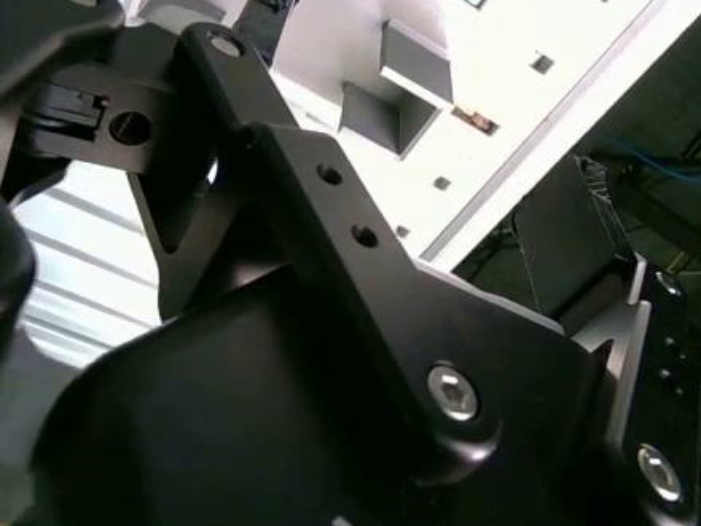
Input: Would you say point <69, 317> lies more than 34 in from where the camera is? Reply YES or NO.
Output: NO.
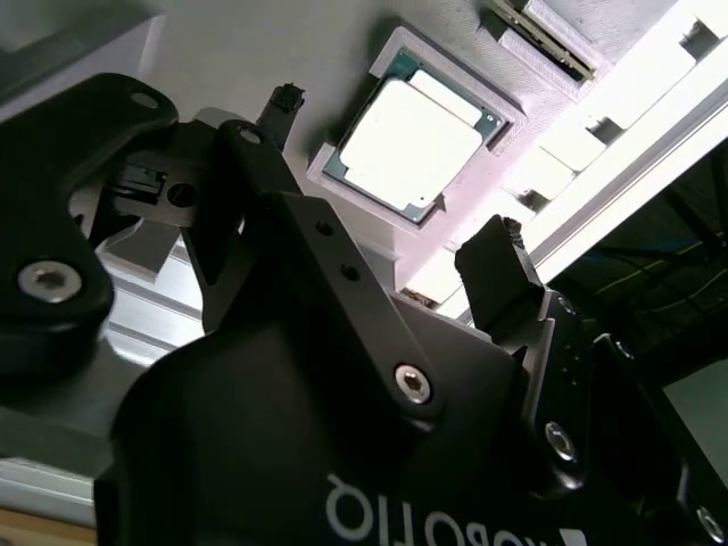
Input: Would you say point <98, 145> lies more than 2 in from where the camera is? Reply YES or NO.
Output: YES.
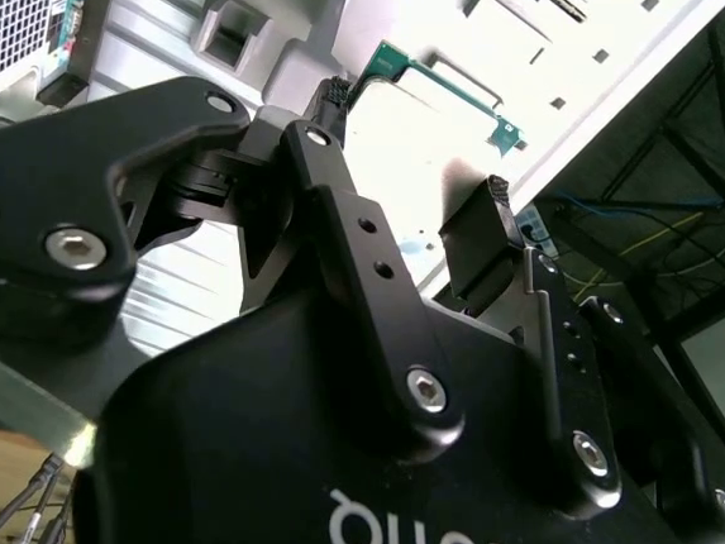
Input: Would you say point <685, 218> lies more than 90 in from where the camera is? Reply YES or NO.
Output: NO.
